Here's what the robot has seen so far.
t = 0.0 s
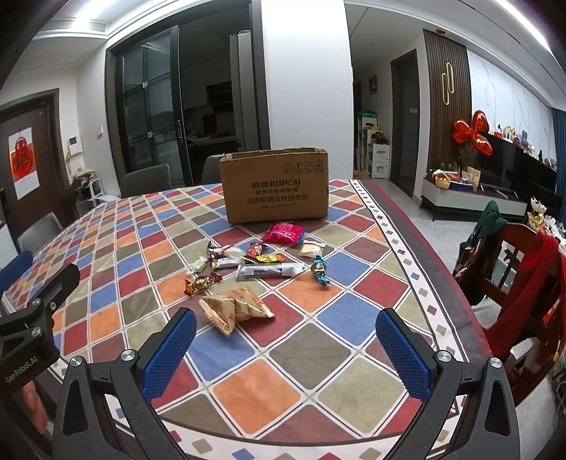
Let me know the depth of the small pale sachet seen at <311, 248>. approximately 37.6 centimeters
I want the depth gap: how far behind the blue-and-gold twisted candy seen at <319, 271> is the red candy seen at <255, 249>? approximately 5.6 centimeters
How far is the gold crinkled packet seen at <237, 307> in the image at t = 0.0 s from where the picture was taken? approximately 24.2 centimeters
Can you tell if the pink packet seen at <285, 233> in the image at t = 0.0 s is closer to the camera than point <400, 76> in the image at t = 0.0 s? yep
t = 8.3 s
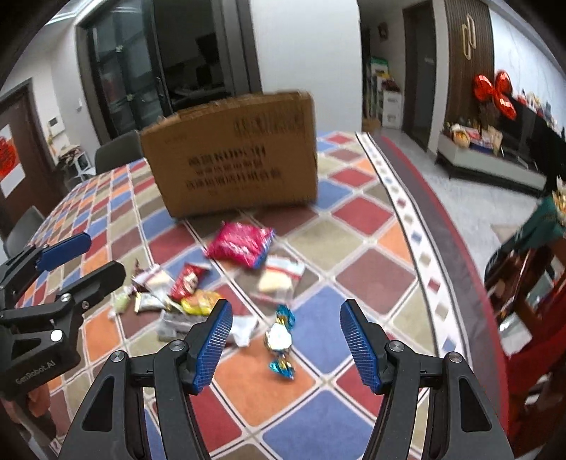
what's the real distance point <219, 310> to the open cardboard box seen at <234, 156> approximately 20.2 centimeters
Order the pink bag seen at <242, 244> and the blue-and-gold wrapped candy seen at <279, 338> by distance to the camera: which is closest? the blue-and-gold wrapped candy
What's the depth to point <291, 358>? approximately 16.5 centimeters
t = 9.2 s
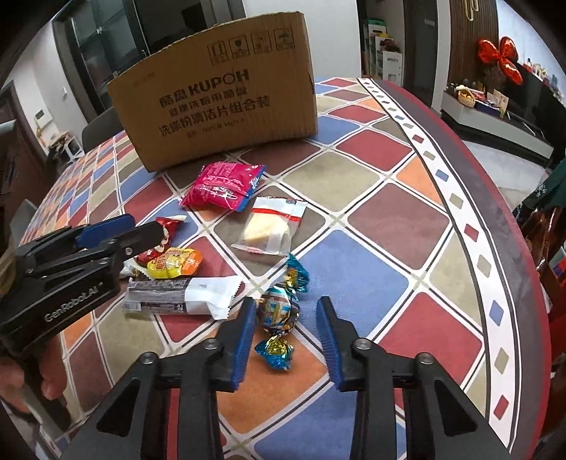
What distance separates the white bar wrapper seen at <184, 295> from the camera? approximately 12.6 centimeters
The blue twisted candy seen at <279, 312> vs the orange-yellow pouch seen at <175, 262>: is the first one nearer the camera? yep
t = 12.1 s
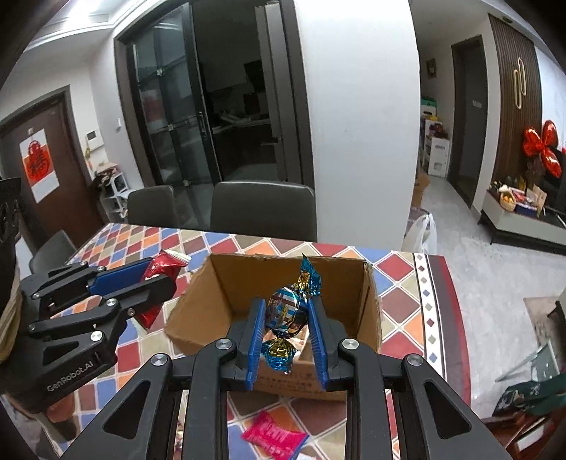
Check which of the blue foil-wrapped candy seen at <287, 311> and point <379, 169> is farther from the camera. point <379, 169>
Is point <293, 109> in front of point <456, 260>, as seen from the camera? yep
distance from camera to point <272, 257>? approximately 29.0 centimeters
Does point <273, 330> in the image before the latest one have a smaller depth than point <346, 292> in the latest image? yep
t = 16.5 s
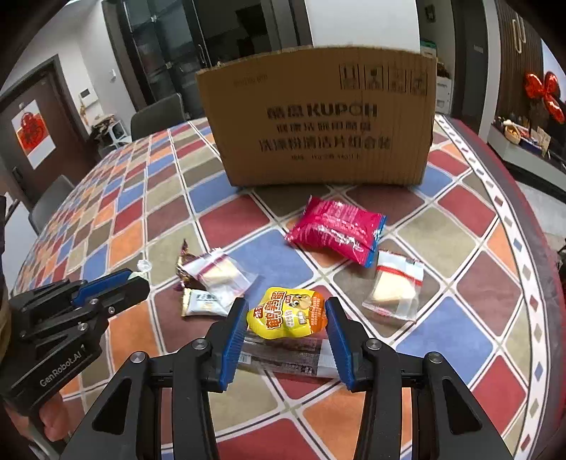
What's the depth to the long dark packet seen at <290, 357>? approximately 12.2 centimeters
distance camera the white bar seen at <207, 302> approximately 16.0 centimeters
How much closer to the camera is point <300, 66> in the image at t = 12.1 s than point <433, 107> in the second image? 81.3 centimeters
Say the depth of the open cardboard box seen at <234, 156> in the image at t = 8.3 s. approximately 24.5 centimeters
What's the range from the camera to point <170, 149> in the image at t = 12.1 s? approximately 148.9 centimeters
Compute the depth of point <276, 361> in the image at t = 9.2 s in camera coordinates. approximately 10.0 centimeters
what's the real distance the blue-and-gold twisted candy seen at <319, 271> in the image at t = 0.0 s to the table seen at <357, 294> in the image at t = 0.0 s approximately 6.5 centimeters
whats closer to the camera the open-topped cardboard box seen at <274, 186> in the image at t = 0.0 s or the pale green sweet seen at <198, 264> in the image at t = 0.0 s the pale green sweet
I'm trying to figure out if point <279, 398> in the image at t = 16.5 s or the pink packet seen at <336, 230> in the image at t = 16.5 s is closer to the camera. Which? point <279, 398> in the image at t = 16.5 s
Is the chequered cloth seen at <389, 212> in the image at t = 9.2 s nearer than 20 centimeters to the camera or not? yep
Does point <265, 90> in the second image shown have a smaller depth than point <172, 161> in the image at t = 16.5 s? nope
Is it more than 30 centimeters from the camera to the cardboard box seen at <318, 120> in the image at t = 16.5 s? nope
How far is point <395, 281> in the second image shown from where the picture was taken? approximately 20.4 centimeters
